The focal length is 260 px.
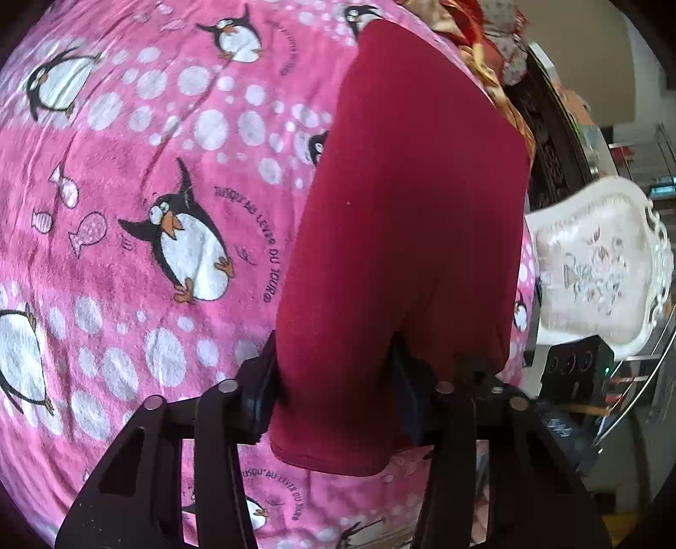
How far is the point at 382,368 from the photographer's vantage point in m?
0.108

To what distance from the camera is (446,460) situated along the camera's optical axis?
0.048m

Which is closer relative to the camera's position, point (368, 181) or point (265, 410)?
point (265, 410)

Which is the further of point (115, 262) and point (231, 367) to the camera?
point (231, 367)

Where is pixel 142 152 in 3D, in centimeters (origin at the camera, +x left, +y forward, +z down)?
(8.5, 8.1, -5.5)

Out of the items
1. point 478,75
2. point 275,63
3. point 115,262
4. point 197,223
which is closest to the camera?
point 115,262

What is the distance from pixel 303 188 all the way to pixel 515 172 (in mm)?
179

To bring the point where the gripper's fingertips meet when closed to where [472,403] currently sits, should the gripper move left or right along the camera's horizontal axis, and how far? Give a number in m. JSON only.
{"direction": "right", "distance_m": 0.043}

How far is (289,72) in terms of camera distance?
0.125 metres

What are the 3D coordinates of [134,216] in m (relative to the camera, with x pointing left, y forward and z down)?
(0.082, 0.082, -0.024)

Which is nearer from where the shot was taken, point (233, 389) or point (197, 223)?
point (233, 389)

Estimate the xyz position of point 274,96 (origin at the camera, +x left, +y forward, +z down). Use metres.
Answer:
(0.035, 0.121, -0.104)

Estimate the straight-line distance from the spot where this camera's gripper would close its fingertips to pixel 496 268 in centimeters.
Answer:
13.4

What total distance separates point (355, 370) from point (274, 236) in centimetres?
7.1

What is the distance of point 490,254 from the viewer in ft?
0.534

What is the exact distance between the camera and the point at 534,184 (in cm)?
84.0

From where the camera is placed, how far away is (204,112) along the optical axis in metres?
0.098

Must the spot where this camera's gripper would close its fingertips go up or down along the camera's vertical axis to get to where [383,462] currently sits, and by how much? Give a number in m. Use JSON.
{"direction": "down", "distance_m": 0.066}

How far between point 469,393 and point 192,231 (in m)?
0.123

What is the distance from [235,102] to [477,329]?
20.7cm

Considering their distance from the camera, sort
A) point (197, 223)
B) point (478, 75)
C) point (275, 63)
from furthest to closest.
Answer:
1. point (478, 75)
2. point (275, 63)
3. point (197, 223)

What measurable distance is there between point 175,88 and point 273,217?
90 millimetres

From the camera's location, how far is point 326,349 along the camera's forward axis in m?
0.098

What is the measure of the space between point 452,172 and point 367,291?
89 millimetres

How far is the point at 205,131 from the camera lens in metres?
0.099

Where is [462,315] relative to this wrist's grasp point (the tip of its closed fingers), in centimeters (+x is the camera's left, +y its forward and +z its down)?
(-8.2, 2.0, -1.0)

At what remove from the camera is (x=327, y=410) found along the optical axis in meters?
0.100
